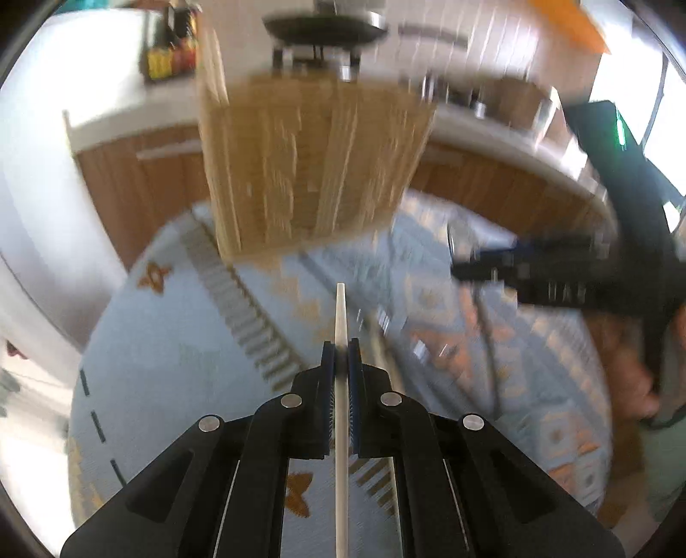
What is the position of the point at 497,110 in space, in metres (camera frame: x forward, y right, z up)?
(0.774, 0.642, 0.718)

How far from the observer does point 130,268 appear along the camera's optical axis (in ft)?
1.654

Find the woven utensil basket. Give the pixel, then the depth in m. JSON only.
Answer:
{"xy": [309, 168], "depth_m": 0.188}

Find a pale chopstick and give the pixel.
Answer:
(341, 318)

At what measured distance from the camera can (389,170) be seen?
0.228 m

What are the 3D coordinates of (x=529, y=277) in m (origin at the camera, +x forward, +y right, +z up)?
(0.101, 0.087, 0.003)

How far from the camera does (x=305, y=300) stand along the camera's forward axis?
213 millimetres

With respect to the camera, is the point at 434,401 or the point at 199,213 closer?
the point at 434,401

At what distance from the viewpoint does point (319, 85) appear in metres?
0.135

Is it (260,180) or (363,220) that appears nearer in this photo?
(260,180)

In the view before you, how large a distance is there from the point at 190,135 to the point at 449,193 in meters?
0.551

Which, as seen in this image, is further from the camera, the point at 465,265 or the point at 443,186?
the point at 443,186

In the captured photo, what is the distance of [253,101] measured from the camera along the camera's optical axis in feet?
0.416

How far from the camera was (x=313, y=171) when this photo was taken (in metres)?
0.192

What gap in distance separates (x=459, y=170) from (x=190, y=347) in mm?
583

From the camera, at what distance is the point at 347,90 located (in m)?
0.145

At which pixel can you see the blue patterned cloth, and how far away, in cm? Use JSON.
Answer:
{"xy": [172, 369], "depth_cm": 15.5}

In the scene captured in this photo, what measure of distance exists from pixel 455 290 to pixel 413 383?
112 mm

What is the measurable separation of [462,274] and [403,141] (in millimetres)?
128

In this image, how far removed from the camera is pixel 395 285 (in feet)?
0.787
